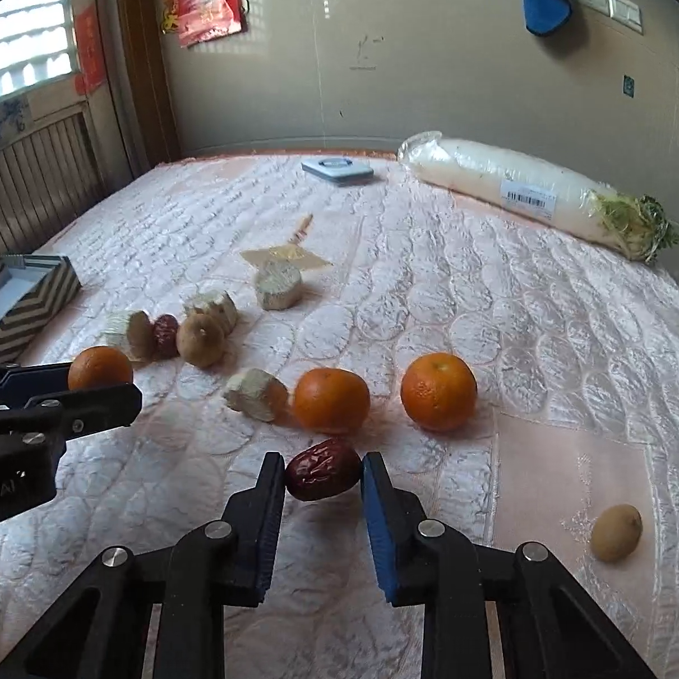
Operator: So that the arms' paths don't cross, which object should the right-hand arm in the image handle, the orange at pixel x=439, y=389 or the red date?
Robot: the orange
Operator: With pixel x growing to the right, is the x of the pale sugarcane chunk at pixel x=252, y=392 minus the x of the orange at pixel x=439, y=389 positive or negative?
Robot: negative
